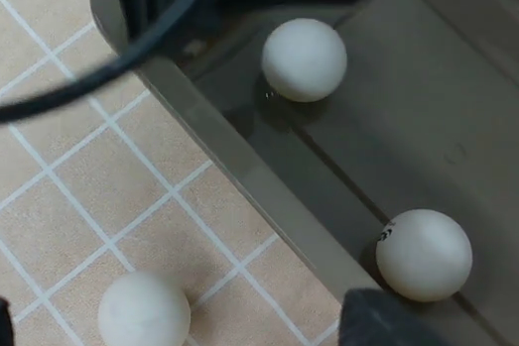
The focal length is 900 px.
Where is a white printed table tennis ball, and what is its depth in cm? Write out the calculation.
Location: (425, 246)
Edge pixels: (385, 229), (463, 282)
Span in the image = sqrt((463 - 385)**2 + (282 - 229)**2) = 94 px
Real span ~ 3.8 cm
Distance = focal length * real span / span in the image = 900 * 3.8 / 94 = 36.4 cm
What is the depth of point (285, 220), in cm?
33.3
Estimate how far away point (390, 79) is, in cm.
45.2
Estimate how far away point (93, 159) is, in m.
0.438
